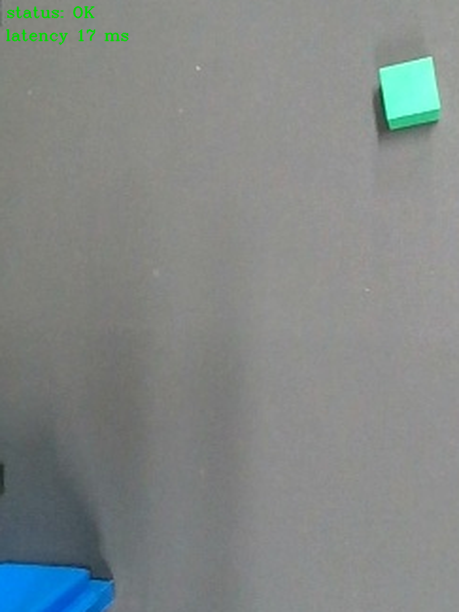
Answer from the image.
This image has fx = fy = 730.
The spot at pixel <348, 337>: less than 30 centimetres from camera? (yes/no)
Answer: No
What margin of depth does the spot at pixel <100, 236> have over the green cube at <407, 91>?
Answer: With the green cube at <407, 91> set to zero depth, the spot at pixel <100, 236> sits at 9 centimetres.
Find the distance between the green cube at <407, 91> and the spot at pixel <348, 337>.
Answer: Going straight from the green cube at <407, 91> to the spot at pixel <348, 337> covers 17 centimetres.
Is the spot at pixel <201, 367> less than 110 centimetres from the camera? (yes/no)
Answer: Yes
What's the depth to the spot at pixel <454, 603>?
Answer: From the viewpoint of this photo, the spot at pixel <454, 603> is 52 centimetres away.
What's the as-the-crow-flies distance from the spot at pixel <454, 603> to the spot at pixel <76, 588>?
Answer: Measured point to point, the spot at pixel <454, 603> and the spot at pixel <76, 588> are 28 centimetres apart.
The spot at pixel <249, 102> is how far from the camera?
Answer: In this image, the depth of the spot at pixel <249, 102> is roughly 54 centimetres.
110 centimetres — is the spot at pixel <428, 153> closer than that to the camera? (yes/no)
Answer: Yes
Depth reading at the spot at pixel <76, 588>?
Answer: In camera coordinates, the spot at pixel <76, 588> has a depth of 55 centimetres.
